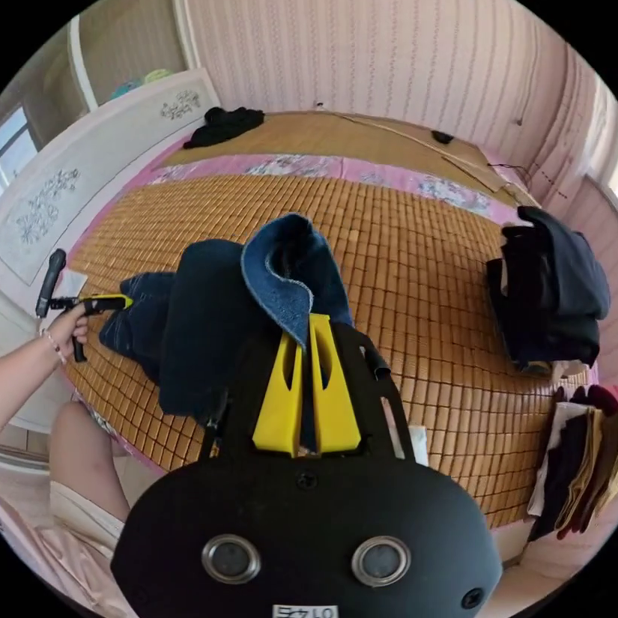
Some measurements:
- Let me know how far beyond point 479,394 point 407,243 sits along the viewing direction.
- 169 mm
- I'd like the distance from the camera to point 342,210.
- 517 mm
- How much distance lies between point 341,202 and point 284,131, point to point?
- 764 mm
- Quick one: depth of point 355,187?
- 569 mm
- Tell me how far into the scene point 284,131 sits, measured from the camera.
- 880 mm
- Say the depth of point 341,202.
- 533 mm
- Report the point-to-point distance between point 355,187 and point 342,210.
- 129 mm
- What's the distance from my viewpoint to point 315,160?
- 673 mm
